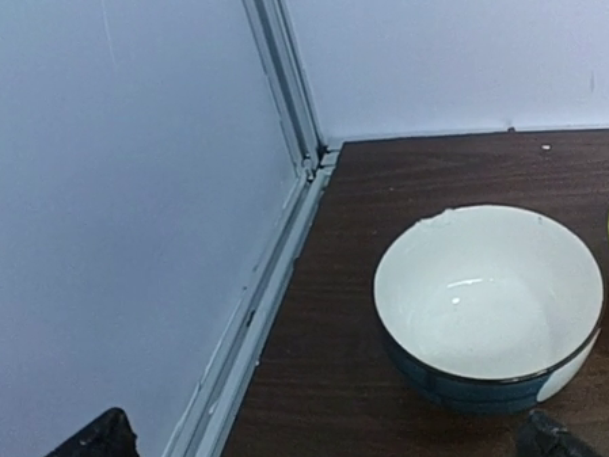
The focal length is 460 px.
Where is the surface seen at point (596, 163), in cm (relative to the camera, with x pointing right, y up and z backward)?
(25.4, 5.4, -33.9)

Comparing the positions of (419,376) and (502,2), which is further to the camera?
(502,2)

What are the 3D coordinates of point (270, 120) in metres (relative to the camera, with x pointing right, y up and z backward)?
(-0.034, 0.109, -0.449)

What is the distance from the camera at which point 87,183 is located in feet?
0.752

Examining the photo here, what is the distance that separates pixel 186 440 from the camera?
0.250m

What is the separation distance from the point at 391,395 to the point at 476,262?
87mm

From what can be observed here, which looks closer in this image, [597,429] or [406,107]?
[597,429]

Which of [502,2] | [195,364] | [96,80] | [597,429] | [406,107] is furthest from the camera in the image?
[406,107]

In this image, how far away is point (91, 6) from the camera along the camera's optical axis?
0.226m

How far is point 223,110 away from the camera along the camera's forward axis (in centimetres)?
36.7

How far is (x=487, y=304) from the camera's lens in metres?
0.224

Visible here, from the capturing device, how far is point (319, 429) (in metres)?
0.233

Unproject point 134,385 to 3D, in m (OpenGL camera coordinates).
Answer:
(-0.101, -0.094, -0.249)

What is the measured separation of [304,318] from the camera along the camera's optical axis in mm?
301

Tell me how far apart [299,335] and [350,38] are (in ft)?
0.988

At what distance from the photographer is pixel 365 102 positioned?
0.472 meters

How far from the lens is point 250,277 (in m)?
0.368

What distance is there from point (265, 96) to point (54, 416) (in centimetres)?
34.5

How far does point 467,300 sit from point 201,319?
0.604 ft

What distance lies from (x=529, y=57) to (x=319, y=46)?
0.215 metres

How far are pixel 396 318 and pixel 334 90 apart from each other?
324 mm

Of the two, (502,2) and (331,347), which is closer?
(331,347)

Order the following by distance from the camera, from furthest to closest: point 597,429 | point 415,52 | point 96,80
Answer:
1. point 415,52
2. point 96,80
3. point 597,429
